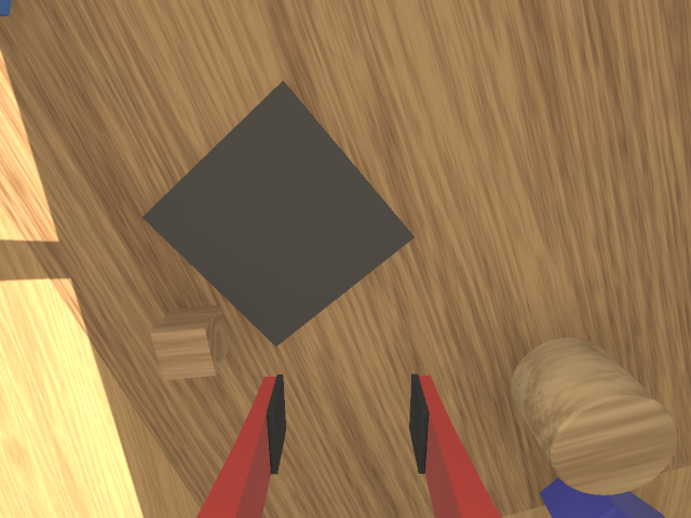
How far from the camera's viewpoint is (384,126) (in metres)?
0.186

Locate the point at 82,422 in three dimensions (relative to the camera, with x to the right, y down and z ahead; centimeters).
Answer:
(-14.7, 9.1, 23.8)

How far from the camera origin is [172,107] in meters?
0.184

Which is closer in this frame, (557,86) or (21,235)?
(557,86)

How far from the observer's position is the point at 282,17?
0.173 meters

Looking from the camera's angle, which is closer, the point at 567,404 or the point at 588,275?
the point at 567,404

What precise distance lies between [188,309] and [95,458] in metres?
0.116

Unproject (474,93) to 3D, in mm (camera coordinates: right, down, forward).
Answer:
(55, -70, 182)

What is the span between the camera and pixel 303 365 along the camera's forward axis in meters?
0.225

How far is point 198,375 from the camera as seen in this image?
7.82 inches

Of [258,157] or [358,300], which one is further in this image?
[358,300]

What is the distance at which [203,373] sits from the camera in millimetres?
198

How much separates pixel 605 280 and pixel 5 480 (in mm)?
352

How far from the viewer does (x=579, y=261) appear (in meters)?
0.206

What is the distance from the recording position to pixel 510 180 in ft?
0.635

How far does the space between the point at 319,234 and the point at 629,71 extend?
14.9 centimetres

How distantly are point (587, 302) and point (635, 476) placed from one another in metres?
0.078
